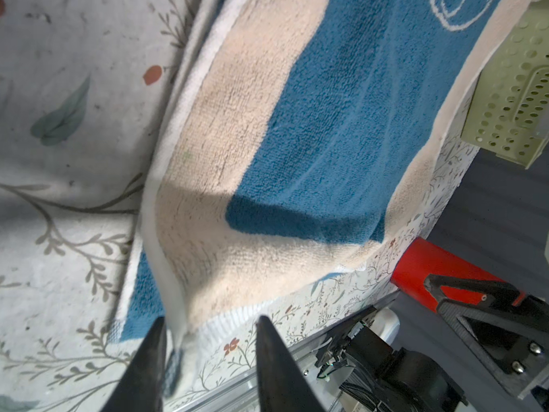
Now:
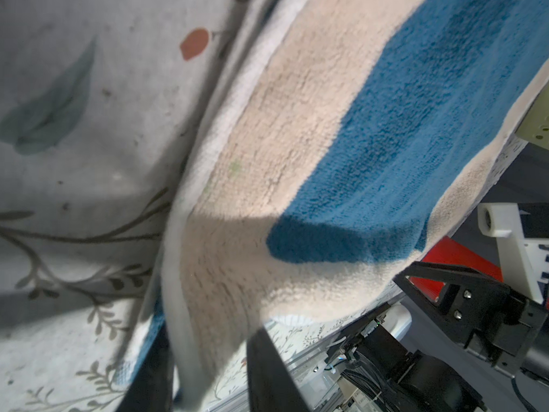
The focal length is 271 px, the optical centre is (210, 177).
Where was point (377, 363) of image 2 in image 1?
[365, 364]
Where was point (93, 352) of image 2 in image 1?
[90, 311]
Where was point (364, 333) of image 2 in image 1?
[351, 335]
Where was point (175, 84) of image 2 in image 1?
[142, 100]
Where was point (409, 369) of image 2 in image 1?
[394, 364]
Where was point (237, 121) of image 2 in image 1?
[185, 124]
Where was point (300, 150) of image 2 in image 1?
[237, 144]
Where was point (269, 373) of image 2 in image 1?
on the gripper
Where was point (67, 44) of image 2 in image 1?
[73, 78]
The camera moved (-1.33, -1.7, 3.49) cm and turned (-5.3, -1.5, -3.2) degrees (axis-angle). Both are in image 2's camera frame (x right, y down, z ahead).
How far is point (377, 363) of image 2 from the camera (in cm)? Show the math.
Match in image 1: (365, 364)
Lens distortion: small, but non-square pixels can throw off triangulation
Depth ≈ 42.9 cm
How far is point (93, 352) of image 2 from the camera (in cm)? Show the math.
Match in image 1: (90, 311)
Lens distortion: small, but non-square pixels can throw off triangulation
Depth ≈ 10.3 cm
